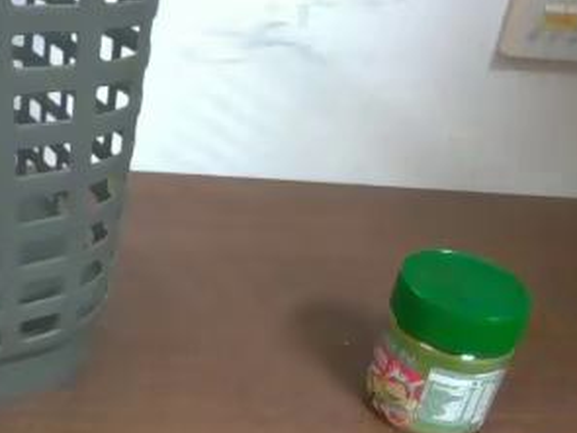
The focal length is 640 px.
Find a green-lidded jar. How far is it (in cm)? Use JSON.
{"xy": [460, 302], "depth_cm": 31.1}
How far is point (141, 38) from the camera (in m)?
0.261
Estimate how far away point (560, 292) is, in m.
0.498
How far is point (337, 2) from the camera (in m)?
0.561
